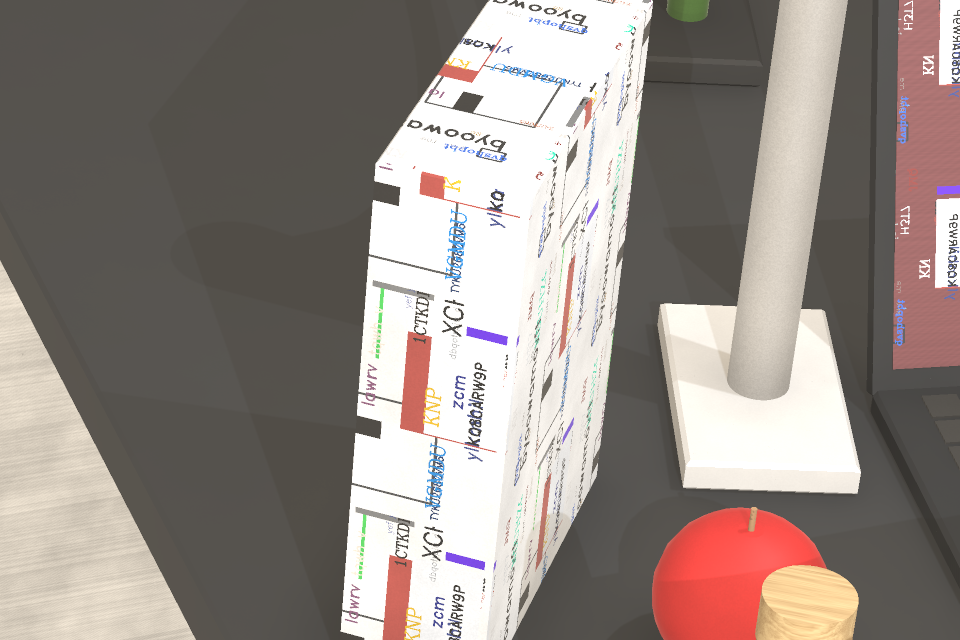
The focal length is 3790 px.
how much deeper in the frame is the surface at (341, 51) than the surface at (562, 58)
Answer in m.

0.46 m

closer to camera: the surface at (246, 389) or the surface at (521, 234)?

The surface at (521, 234)

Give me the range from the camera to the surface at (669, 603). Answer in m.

1.47 m

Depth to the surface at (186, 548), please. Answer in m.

1.54 m

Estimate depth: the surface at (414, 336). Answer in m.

1.39 m

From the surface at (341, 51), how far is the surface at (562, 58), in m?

0.47 m

